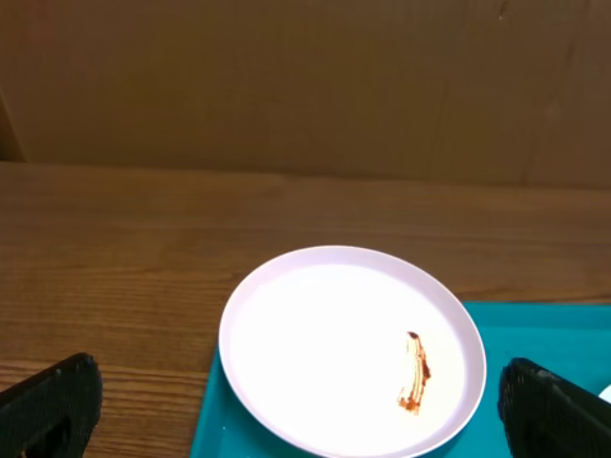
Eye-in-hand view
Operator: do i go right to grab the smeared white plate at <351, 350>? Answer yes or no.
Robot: yes
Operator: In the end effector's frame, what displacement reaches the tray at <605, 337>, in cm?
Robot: Using the gripper's own axes, the move from the fingertips to the tray at <605, 337> is 25.3 centimetres to the right, 15.8 centimetres down and 19.7 centimetres forward.
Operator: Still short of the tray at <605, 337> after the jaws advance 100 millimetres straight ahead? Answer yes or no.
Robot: yes
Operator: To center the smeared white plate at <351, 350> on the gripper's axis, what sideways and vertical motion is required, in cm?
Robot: It's 3.8 centimetres to the right and 14.5 centimetres down.
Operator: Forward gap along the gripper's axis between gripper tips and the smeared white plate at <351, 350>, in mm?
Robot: Roughly 168 millimetres.
